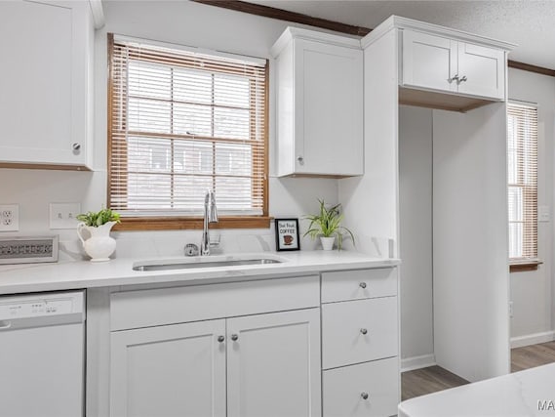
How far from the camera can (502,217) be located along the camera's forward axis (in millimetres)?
2320

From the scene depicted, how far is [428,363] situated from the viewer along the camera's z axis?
283 cm

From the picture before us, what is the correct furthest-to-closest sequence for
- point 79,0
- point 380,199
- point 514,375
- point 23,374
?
point 380,199, point 79,0, point 23,374, point 514,375

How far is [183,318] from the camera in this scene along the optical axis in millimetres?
1615

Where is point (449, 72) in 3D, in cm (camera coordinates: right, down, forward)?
(102, -80, 218)

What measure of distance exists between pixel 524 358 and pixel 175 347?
294 cm

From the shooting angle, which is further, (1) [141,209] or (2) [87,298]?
(1) [141,209]

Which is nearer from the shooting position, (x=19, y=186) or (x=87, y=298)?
(x=87, y=298)

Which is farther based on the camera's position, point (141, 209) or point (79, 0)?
point (141, 209)

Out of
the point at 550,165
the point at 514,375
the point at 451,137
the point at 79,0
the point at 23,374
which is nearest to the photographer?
the point at 514,375

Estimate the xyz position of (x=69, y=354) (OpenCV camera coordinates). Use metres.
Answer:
(-0.79, 0.56, 1.45)

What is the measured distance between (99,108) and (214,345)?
4.68ft

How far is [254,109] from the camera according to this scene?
2453 millimetres

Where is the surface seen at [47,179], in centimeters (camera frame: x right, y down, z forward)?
(-120, -15, 198)

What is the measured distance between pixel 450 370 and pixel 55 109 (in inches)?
117

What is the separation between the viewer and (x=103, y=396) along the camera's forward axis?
1.53 metres

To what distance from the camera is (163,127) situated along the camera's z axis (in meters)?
2.24

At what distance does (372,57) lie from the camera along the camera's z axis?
2.28 meters

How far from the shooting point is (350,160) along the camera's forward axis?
2.31m

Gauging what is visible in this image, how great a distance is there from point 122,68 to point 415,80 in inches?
65.6

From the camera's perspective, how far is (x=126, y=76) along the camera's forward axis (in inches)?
85.3

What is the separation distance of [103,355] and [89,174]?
3.27 ft

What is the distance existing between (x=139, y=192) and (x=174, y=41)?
93 cm
